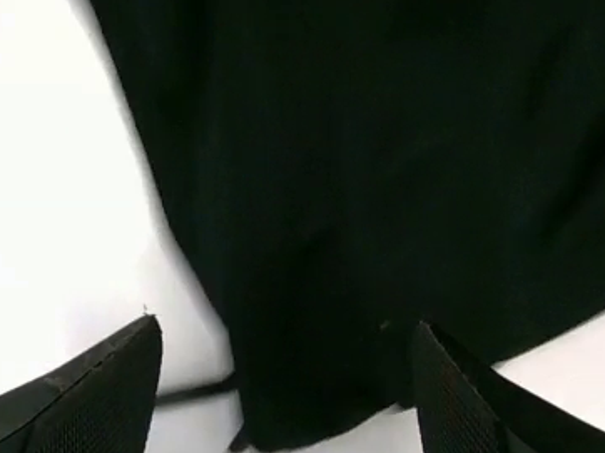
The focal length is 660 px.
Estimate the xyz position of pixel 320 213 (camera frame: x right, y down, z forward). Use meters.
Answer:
(0.006, -0.004, 0.224)

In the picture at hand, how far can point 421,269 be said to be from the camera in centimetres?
22.6

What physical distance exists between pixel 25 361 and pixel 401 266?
13.4cm

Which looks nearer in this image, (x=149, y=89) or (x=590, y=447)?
(x=590, y=447)

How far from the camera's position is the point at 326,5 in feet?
0.733

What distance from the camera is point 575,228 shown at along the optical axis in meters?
0.232

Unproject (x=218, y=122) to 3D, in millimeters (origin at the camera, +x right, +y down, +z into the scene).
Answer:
(-28, -34, 217)

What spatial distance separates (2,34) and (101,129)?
0.044 m

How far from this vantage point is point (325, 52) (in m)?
0.225

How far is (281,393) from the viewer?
22.9 centimetres

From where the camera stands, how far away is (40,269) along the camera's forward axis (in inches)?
8.86

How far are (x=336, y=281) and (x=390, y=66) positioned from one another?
0.077 meters

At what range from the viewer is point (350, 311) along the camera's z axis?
0.227 meters

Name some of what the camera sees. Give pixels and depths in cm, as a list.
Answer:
- shorts (430, 104): 22.5 cm

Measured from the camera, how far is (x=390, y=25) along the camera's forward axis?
22.8 cm

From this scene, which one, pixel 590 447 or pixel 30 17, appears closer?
pixel 590 447

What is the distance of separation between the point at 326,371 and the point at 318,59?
0.108 metres
